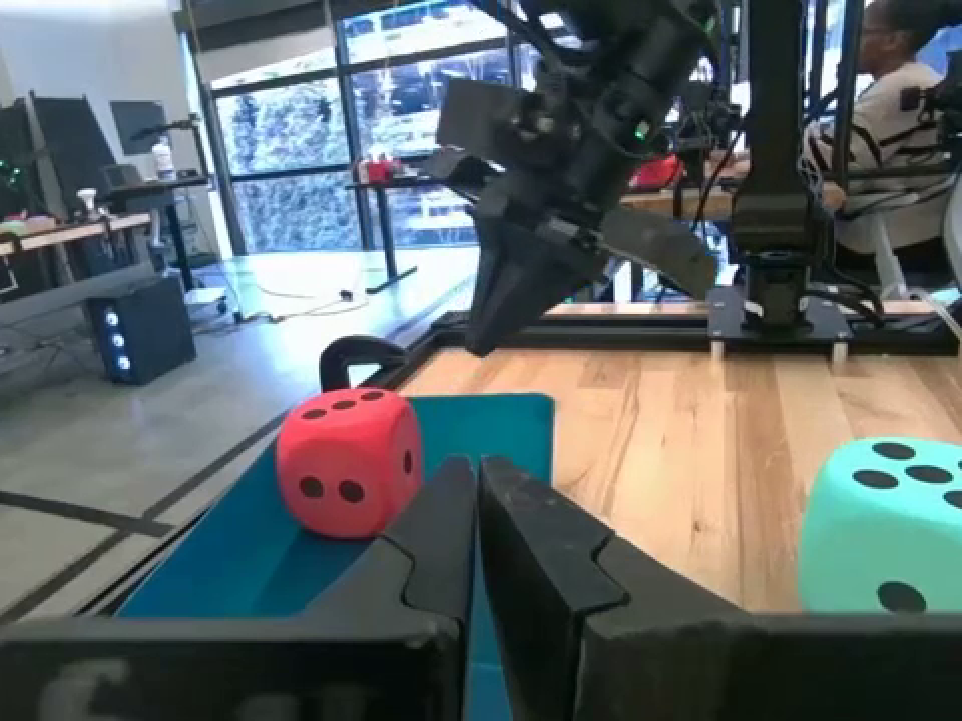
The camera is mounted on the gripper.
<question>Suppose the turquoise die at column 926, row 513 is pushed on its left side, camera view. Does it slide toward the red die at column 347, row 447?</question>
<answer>No.</answer>
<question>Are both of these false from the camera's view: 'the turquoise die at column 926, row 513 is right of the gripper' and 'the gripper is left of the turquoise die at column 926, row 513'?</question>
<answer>No.</answer>
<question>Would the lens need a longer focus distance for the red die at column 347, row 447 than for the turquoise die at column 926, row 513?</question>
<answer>Yes.</answer>
